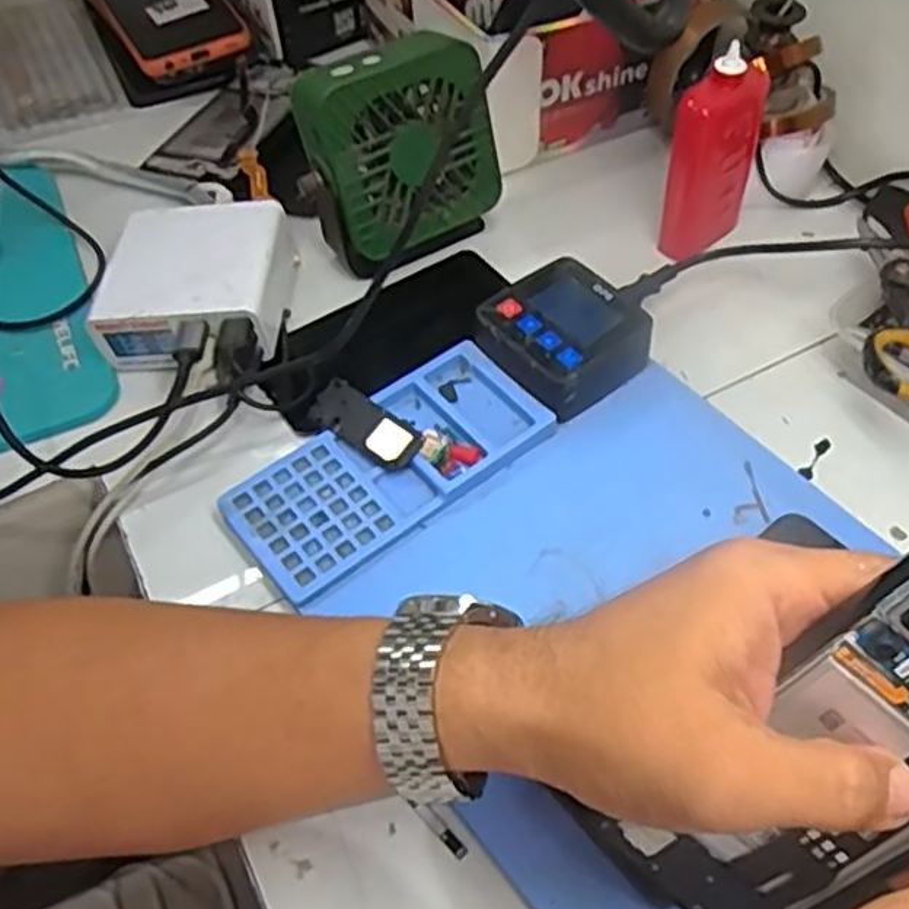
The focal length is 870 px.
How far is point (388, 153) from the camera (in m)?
0.46
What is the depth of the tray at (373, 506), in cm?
41.4
